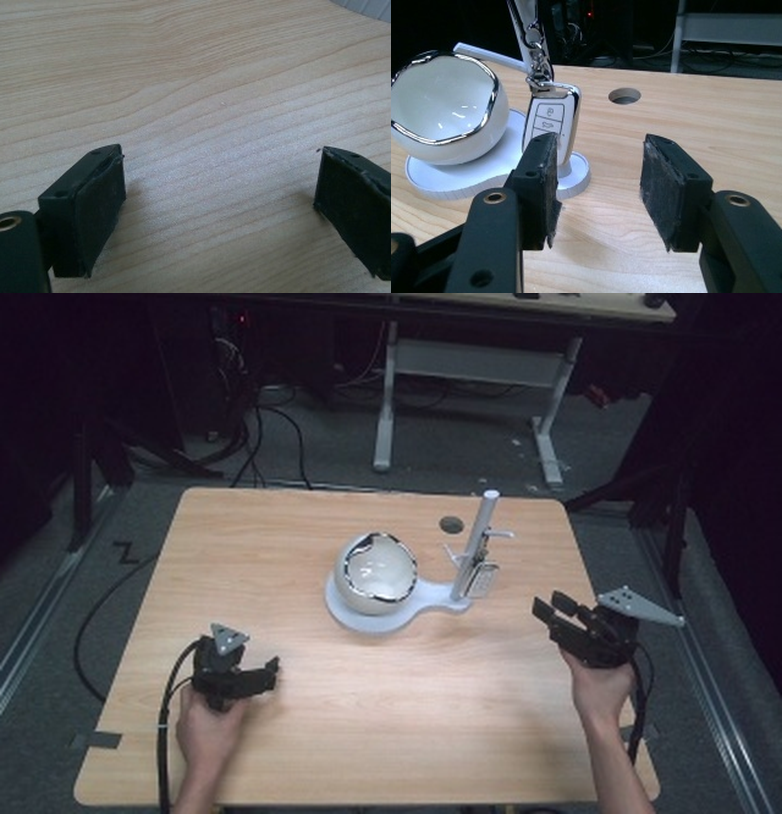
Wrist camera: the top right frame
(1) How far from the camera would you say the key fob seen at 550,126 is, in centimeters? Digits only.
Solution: 19.8
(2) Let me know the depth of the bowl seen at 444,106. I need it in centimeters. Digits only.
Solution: 34.0
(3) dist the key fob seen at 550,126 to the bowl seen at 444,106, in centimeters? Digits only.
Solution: 21.1
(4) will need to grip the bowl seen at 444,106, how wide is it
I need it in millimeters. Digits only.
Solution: 128
